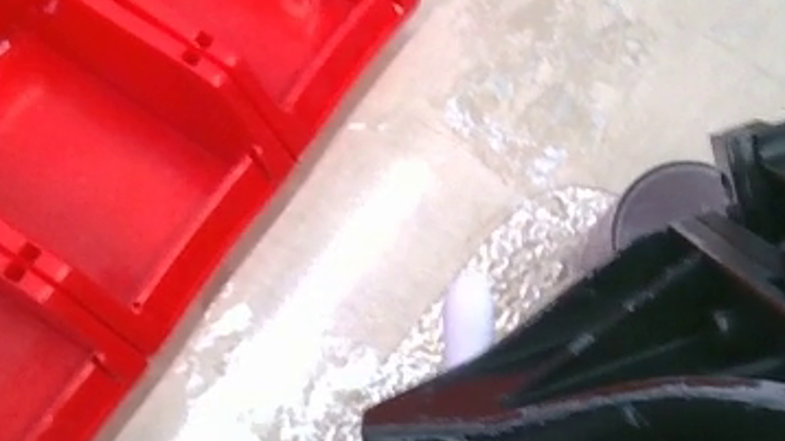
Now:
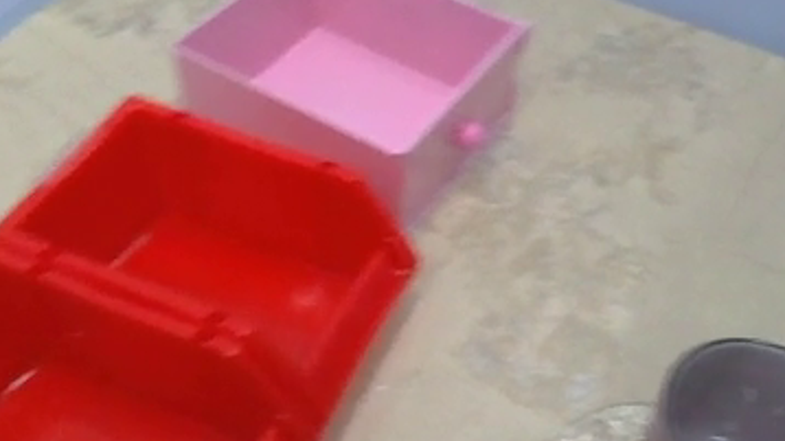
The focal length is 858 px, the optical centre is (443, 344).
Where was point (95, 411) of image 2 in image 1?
[73, 98]
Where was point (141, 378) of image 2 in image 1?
[121, 76]
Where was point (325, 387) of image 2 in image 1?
[304, 123]
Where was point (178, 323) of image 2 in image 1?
[165, 38]
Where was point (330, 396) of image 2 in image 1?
[307, 131]
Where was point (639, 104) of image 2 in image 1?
out of view
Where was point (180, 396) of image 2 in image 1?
[160, 103]
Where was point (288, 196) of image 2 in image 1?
out of view
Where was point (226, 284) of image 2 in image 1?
out of view
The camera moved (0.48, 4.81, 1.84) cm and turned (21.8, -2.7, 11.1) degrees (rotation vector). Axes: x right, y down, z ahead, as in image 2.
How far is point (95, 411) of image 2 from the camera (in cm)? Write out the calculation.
Same point in image 1: (73, 98)
Lens distortion: small
Without the rotation = (73, 98) rotated by (-21.8, 2.7, -11.1) degrees = (119, 499)
Shift in y = 499 - 411 = 88 px
Pixels from centre = 499 - 344 = 155 px
Depth = (focal length × move down - pixels from centre × move ahead) / shift = (858 × 4.81 - 155 × 1.84) / 88 = (4126.98 - 285.2) / 88 = 3841.78 / 88 = 43.7 cm
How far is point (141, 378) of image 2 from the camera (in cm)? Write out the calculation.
Same point in image 1: (121, 76)
Lens distortion: small
Without the rotation = (121, 76) rotated by (-21.8, 2.7, -11.1) degrees = (163, 470)
Shift in y = 470 - 378 = 92 px
Pixels from centre = 470 - 344 = 126 px
Depth = (focal length × move down - pixels from centre × move ahead) / shift = (858 × 4.81 - 126 × 1.84) / 92 = (4126.98 - 231.84) / 92 = 3895.14 / 92 = 42.3 cm
